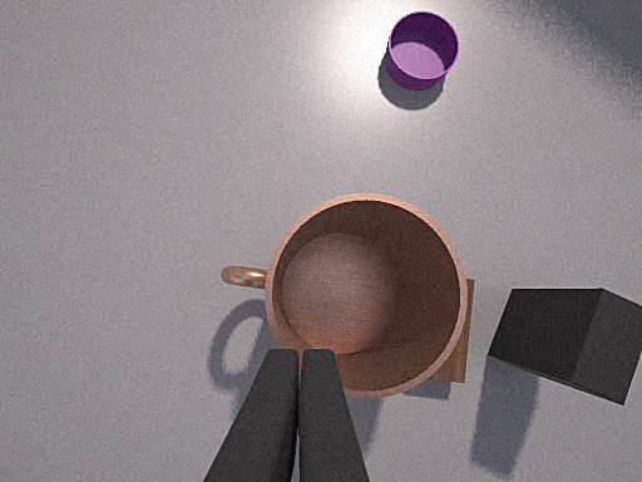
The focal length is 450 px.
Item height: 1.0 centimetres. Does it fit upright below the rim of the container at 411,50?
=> yes
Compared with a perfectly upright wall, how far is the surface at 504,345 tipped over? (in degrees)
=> 0
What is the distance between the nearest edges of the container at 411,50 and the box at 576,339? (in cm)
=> 15.8
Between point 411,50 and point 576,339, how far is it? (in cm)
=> 22.8
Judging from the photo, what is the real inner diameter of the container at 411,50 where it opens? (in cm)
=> 4.8
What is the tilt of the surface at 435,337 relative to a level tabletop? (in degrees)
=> 90
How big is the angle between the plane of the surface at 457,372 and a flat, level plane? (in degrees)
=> 0
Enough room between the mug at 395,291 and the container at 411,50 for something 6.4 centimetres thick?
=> yes
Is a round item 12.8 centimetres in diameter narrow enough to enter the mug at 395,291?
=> no
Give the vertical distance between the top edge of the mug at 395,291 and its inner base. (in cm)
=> 11.1
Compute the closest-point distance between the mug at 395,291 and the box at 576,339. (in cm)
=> 6.5
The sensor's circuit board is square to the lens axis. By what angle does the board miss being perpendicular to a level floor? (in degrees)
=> 83
